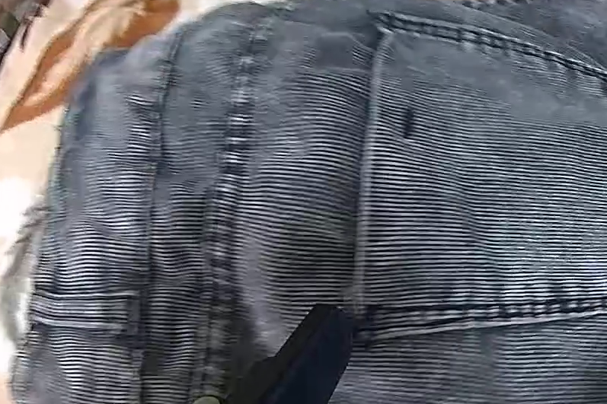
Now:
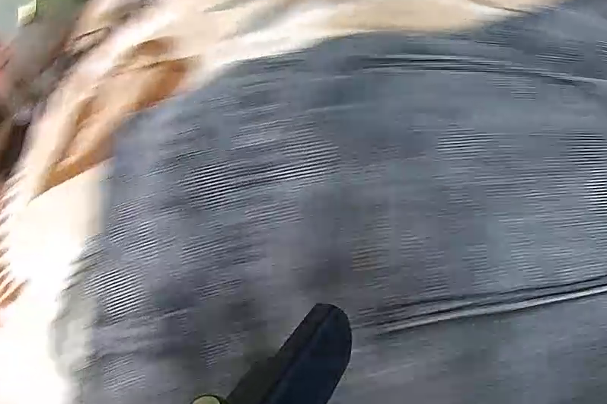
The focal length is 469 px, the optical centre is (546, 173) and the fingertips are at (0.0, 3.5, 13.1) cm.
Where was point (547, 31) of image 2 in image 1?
[574, 14]
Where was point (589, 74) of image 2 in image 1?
out of view
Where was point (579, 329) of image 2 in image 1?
[591, 349]
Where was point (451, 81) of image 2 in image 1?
[470, 55]
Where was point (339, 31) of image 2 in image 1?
out of view
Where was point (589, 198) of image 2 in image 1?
out of view
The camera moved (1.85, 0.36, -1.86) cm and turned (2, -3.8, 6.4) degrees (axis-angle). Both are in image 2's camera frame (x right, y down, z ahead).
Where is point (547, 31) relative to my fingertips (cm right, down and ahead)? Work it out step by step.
Match in image 1: (574, 14)
Lens distortion: small
Without the rotation = (574, 14) rotated by (-2, 3.8, -6.4) degrees = (588, 27)
Shift in x = 588 - 547 = 41 px
Pixels from centre = 588 - 546 = 42 px
Depth = (focal length * move right - pixels from centre * move ahead) / shift = (469 * 1.85 - 42 * (-1.86)) / 41 = (867.65 - (-78.12)) / 41 = 945.77 / 41 = 23.1 cm
Right of the camera: about 0.1 cm
Down from the camera: about -7.2 cm
Offset = (right, down, depth) - fingertips = (0.1, -7.2, 23.1) - (0.0, 3.5, 13.1) = (0.1, -10.7, 10.0) cm
Would the fingertips close on that exact spot? no
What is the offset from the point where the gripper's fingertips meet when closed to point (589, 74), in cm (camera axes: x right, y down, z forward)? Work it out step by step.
Match in image 1: out of view, so can't triangulate
Depth: about 21.5 cm
Right of the camera = (x - centre x) * depth / focal length = (589 - 546) * 21.5 / 469 = 2.0 cm
Down from the camera = (y - centre y) * depth / focal length = (74 - 173) * 21.5 / 469 = -4.5 cm
Offset = (right, down, depth) - fingertips = (2.0, -4.5, 21.5) - (0.0, 3.5, 13.1) = (2.0, -8.0, 8.4) cm
Would the fingertips close on that exact spot? no
